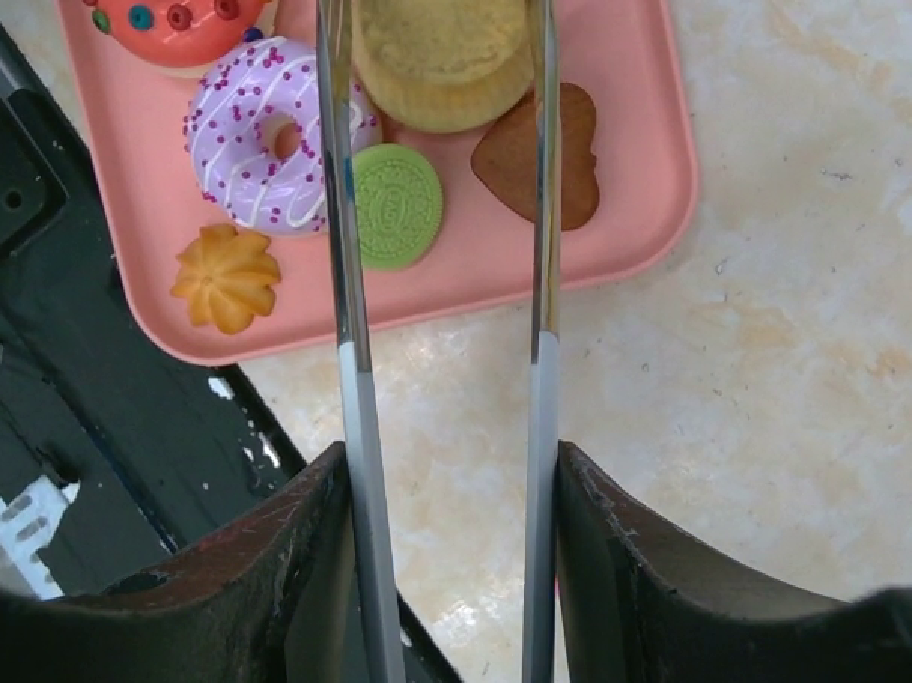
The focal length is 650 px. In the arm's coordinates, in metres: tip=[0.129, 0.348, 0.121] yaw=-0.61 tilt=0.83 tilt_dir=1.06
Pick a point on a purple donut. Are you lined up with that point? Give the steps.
Purple donut: pixel (268, 136)
Spot straight below the gripper: (491, 405)
Error right in the image ≈ -0.080 m
Error up in the image ≈ 0.098 m
Image right, in the arm's axes = (cos(yaw), sin(yaw)) = (cos(-0.61), sin(-0.61)) = (0.820, -0.573)
Image up, in the arm's axes = (-sin(yaw), cos(yaw)) = (0.573, 0.820)
Move = error right * image right + error up * image up = -0.080 * (0.820, -0.573) + 0.098 * (0.573, 0.820) = (-0.009, 0.126) m
New position = tip + move = (0.129, 0.348) + (-0.009, 0.126) = (0.120, 0.474) m
Distance to move = sqrt((-0.009)^2 + 0.126^2) = 0.126 m
Lined up (within 0.02 m)? 0.126 >= 0.02, so no
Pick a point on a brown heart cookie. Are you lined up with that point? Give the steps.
Brown heart cookie: pixel (578, 161)
Spot straight below the gripper: (491, 405)
Error right in the image ≈ 0.031 m
Error up in the image ≈ 0.090 m
Image right, in the arm's axes = (cos(yaw), sin(yaw)) = (cos(-0.61), sin(-0.61)) = (0.820, -0.573)
Image up, in the arm's axes = (-sin(yaw), cos(yaw)) = (0.573, 0.820)
Move = error right * image right + error up * image up = 0.031 * (0.820, -0.573) + 0.090 * (0.573, 0.820) = (0.077, 0.056) m
New position = tip + move = (0.129, 0.348) + (0.077, 0.056) = (0.206, 0.404) m
Distance to move = sqrt(0.077^2 + 0.056^2) = 0.095 m
Lined up (within 0.02 m)? 0.095 >= 0.02, so no
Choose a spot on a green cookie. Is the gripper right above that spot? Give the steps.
Green cookie: pixel (398, 206)
Spot straight below the gripper: (491, 405)
Error right in the image ≈ -0.032 m
Error up in the image ≈ 0.073 m
Image right, in the arm's axes = (cos(yaw), sin(yaw)) = (cos(-0.61), sin(-0.61)) = (0.820, -0.573)
Image up, in the arm's axes = (-sin(yaw), cos(yaw)) = (0.573, 0.820)
Move = error right * image right + error up * image up = -0.032 * (0.820, -0.573) + 0.073 * (0.573, 0.820) = (0.016, 0.078) m
New position = tip + move = (0.129, 0.348) + (0.016, 0.078) = (0.145, 0.426) m
Distance to move = sqrt(0.016^2 + 0.078^2) = 0.080 m
Lined up (within 0.02 m)? 0.080 >= 0.02, so no
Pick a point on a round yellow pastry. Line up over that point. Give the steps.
Round yellow pastry: pixel (440, 60)
Spot straight below the gripper: (491, 405)
Error right in the image ≈ -0.015 m
Error up in the image ≈ 0.115 m
Image right, in the arm's axes = (cos(yaw), sin(yaw)) = (cos(-0.61), sin(-0.61)) = (0.820, -0.573)
Image up, in the arm's axes = (-sin(yaw), cos(yaw)) = (0.573, 0.820)
Move = error right * image right + error up * image up = -0.015 * (0.820, -0.573) + 0.115 * (0.573, 0.820) = (0.054, 0.103) m
New position = tip + move = (0.129, 0.348) + (0.054, 0.103) = (0.183, 0.451) m
Distance to move = sqrt(0.054^2 + 0.103^2) = 0.116 m
Lined up before moving (within 0.02 m)? 0.116 >= 0.02, so no
